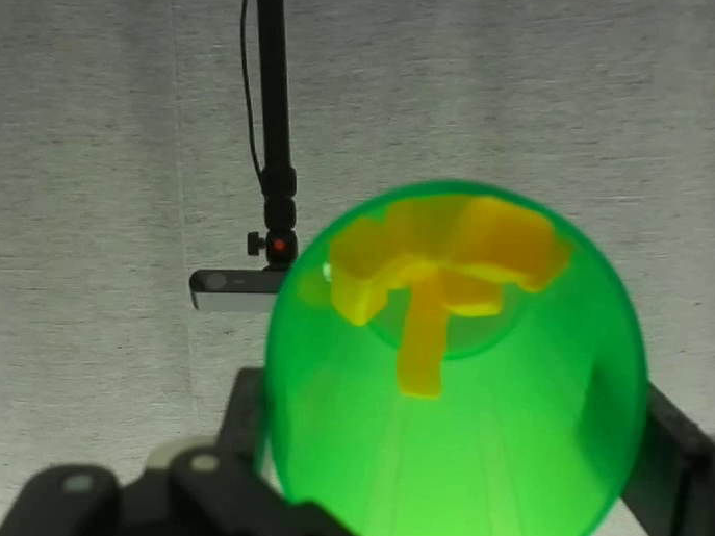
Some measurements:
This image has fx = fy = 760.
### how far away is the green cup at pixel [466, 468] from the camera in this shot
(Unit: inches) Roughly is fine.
about 7 in

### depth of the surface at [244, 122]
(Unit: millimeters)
about 1008 mm

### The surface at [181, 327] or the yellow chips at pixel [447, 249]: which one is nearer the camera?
the yellow chips at pixel [447, 249]

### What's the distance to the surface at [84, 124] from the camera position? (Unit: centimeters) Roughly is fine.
about 99 cm

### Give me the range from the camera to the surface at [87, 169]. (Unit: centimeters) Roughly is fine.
about 99 cm

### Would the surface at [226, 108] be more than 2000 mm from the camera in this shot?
no

